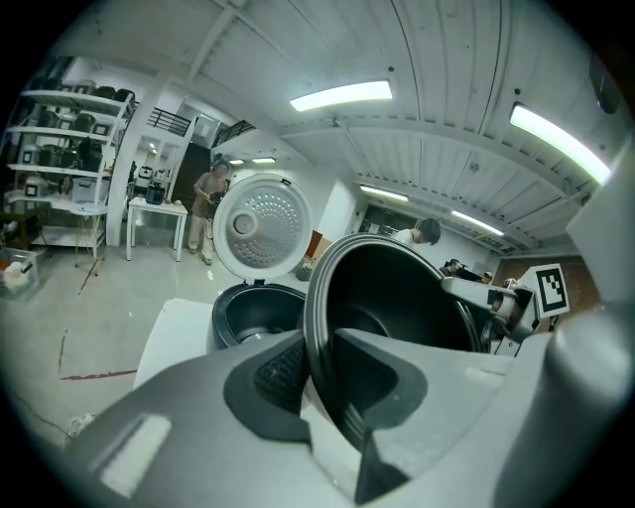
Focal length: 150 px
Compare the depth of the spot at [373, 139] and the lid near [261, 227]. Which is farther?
The spot at [373, 139]
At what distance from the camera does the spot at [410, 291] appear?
169mm
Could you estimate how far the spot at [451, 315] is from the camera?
149mm
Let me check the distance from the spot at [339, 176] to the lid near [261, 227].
3545mm
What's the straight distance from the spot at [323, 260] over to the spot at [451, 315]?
185mm
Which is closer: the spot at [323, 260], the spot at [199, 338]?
The spot at [323, 260]
